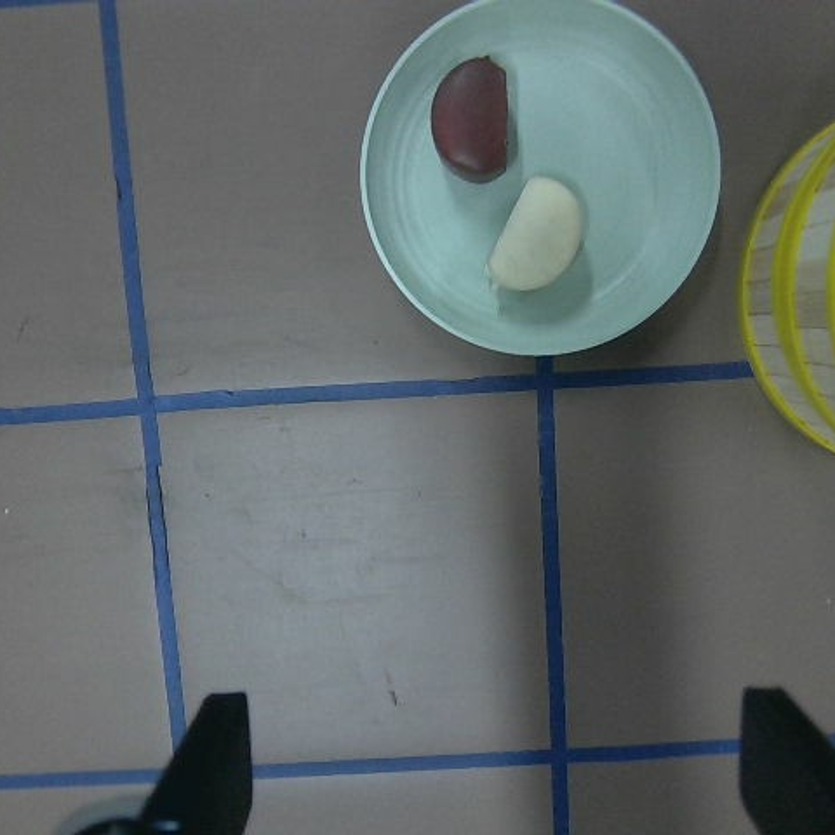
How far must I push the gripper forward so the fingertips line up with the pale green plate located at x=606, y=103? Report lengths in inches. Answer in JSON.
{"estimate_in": 12.7}

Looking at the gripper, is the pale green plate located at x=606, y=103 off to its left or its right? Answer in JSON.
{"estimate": "right"}

